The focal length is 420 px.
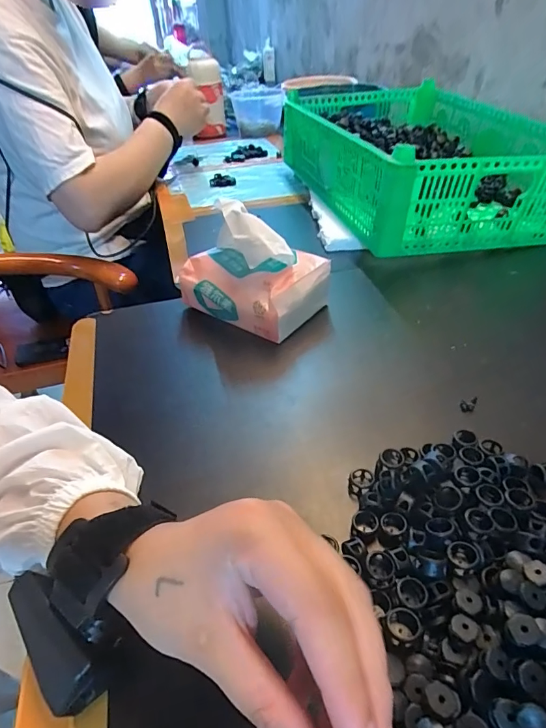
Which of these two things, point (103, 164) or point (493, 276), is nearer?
point (493, 276)

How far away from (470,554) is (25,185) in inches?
36.01

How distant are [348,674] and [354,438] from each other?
0.691ft

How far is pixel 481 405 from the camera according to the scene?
34.4 centimetres

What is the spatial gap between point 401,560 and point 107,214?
2.342 feet

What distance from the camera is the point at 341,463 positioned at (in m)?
0.30

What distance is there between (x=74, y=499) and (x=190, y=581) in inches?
3.71

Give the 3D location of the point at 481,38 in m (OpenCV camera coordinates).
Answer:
(0.352, -0.535, 0.816)

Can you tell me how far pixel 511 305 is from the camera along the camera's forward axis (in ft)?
1.55

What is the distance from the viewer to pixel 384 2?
110.8cm

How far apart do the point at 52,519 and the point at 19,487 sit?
39mm

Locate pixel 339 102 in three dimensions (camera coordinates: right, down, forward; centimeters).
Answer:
(12.1, -46.3, 85.6)

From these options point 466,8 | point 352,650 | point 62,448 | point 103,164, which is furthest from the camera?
point 466,8

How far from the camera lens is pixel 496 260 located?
1.831ft

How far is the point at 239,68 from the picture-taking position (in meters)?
1.98

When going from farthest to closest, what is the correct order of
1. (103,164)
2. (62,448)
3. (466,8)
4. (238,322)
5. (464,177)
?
1. (466,8)
2. (103,164)
3. (464,177)
4. (238,322)
5. (62,448)

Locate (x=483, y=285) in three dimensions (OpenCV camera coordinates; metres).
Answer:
(0.243, -0.082, 0.509)

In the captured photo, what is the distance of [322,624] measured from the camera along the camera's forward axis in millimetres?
121

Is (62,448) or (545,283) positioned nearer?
(62,448)

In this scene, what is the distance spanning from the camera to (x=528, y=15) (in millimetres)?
721

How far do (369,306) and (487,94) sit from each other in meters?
0.59

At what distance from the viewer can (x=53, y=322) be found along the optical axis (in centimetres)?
100.0

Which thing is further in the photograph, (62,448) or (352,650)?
(62,448)
